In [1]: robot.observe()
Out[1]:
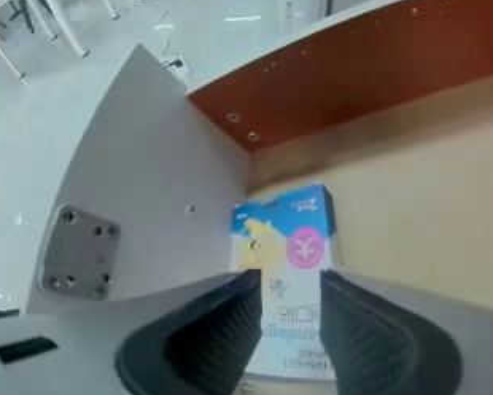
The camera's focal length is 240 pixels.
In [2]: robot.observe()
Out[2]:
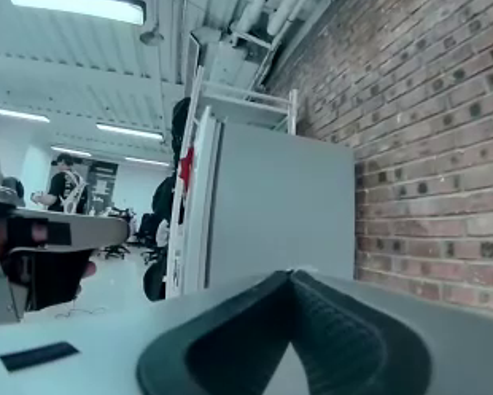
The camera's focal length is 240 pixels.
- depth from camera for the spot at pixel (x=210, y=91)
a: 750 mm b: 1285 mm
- b
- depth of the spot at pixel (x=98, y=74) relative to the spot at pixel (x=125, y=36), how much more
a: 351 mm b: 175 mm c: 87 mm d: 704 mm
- d
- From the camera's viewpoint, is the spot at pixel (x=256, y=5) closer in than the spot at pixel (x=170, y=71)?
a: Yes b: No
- a
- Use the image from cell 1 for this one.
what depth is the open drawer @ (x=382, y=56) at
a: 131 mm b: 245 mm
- a
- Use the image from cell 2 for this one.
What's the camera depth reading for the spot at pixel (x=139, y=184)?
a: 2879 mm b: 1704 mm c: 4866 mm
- c
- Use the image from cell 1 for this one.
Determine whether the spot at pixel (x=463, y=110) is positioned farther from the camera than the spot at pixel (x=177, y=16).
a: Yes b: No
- b
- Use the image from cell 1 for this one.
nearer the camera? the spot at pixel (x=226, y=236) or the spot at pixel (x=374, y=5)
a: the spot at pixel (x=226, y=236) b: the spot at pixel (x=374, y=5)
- b
